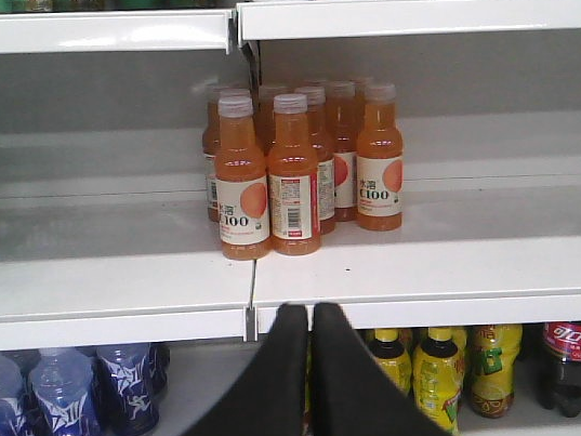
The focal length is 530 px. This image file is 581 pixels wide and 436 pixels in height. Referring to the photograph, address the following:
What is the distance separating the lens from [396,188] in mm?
719

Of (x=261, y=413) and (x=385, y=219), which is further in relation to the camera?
(x=385, y=219)

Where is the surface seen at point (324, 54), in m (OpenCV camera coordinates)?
(0.051, -0.250, 0.816)

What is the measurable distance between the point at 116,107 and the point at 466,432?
71.3 centimetres

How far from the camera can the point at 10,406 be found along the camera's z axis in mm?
690

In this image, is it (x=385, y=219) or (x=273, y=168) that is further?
(x=385, y=219)

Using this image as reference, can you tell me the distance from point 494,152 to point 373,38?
0.272 m

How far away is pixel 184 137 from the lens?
0.852 m

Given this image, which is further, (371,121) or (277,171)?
(371,121)

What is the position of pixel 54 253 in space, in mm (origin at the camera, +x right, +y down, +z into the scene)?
(-306, 46, 711)

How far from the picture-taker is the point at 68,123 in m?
0.840

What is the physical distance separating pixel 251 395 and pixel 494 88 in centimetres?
85.0

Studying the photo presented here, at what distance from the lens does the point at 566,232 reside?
0.710 m

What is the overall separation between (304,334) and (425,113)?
31.41 inches

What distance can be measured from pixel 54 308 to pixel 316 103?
38.2cm

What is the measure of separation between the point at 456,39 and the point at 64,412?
746 mm

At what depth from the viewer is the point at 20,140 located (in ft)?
2.779

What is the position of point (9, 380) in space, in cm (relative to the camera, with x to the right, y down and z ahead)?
(-34.9, 20.2, 68.5)

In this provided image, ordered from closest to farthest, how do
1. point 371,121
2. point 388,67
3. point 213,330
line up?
point 213,330, point 371,121, point 388,67

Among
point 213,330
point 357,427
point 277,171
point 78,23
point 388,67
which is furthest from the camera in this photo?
point 388,67

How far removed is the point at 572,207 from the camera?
0.788 m

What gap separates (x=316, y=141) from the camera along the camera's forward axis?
2.209 ft

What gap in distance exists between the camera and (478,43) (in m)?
0.807
